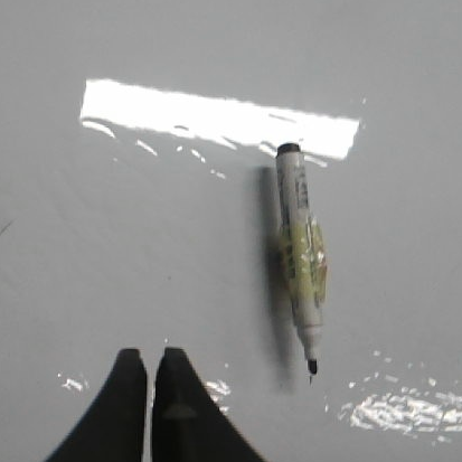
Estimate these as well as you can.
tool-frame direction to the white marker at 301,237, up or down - down
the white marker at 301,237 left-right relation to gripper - right
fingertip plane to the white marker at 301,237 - 182 mm
